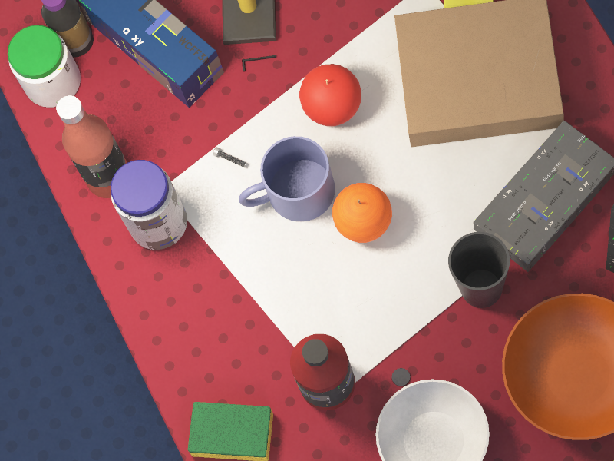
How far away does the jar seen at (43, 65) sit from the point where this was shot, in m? 2.53
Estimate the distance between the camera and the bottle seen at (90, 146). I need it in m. 2.43
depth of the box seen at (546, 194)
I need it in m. 2.47
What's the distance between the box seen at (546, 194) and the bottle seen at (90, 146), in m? 0.57
